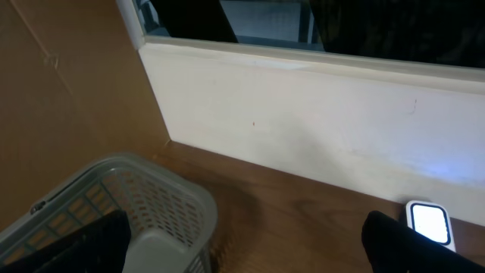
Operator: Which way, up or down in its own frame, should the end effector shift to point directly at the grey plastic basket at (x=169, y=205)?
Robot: Down.
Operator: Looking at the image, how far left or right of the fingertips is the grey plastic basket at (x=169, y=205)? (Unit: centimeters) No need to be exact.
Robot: Left by 15 cm.
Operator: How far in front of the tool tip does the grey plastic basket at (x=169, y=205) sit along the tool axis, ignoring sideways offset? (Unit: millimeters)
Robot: Around 319 mm.
